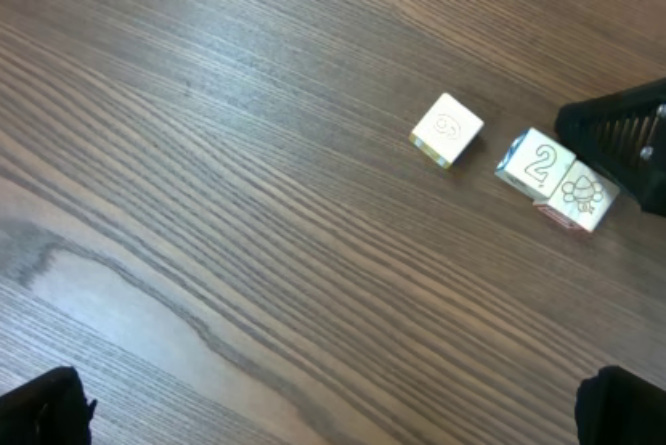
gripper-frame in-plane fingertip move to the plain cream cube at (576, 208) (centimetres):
13.2 right, 5.4 down
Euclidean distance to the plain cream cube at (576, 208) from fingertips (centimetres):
23.8
